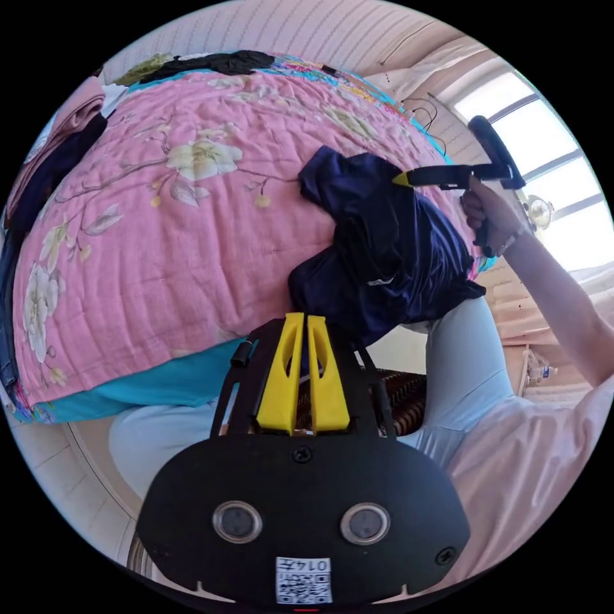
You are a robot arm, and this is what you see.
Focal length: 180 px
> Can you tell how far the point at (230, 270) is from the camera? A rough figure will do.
14 cm
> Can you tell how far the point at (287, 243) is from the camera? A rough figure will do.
16 cm
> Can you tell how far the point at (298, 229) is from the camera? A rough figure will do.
17 cm
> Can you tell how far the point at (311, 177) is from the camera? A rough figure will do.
18 cm
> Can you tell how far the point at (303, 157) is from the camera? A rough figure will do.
18 cm
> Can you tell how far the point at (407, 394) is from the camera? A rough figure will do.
31 cm
